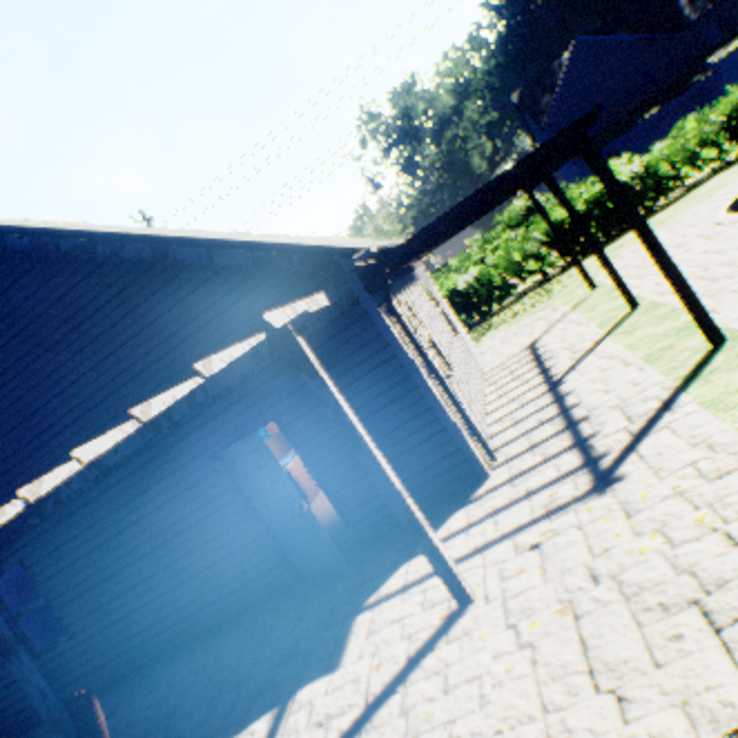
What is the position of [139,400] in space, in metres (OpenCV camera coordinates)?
(-3.45, 0.47, 10.19)

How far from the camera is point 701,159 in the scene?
2595cm

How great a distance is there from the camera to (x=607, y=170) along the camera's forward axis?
29.9 ft

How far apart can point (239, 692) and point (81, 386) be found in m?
5.10

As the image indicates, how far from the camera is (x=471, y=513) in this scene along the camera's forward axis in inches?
346

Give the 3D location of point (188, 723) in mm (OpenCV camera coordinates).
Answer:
(-2069, 4006, 7761)

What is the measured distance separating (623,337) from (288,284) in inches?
234

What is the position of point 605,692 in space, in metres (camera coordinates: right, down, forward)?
(1.38, 1.96, 4.53)

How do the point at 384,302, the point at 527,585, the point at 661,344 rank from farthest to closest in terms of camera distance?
the point at 661,344
the point at 384,302
the point at 527,585

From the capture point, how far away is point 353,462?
32.5 feet

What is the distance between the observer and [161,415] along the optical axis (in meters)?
6.78

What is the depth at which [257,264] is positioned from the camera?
9185 millimetres

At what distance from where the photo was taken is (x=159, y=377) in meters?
10.1

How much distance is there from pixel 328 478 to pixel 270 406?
129 cm

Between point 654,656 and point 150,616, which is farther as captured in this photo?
point 150,616

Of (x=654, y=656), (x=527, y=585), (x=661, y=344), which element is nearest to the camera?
(x=654, y=656)

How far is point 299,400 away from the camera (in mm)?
9859

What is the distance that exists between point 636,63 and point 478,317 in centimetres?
4134

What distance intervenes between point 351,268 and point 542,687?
5.52 metres

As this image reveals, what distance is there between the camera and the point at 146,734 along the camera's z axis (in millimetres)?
8186

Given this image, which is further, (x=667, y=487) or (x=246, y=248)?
(x=246, y=248)

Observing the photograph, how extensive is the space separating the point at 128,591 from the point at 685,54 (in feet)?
202

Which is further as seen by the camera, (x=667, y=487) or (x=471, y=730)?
(x=667, y=487)
